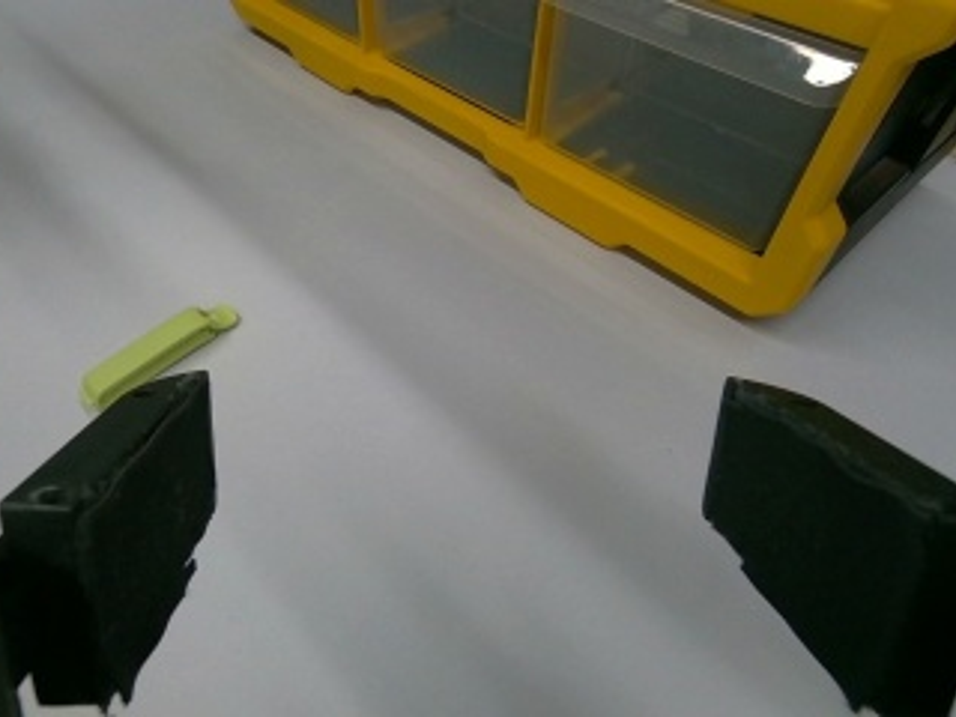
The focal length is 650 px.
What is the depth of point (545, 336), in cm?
26.1
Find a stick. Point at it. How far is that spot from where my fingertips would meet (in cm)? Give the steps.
Where the fingertips would meet: at (447, 396), depth ≈ 11.2 cm
Stick: at (156, 357), depth ≈ 25.5 cm
Forward = object depth - fingertip depth = 25.5 - 11.2 = 14.3 cm
Right of the fingertips ≈ -10.3 cm
Down from the fingertips ≈ -0.7 cm
Distance = sqrt(forward^2 + right^2 + down^2) = sqrt(14.3^2 + (-10.3)^2 + (-0.7)^2) = 17.6 cm
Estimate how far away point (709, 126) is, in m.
0.238
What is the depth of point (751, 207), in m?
0.242
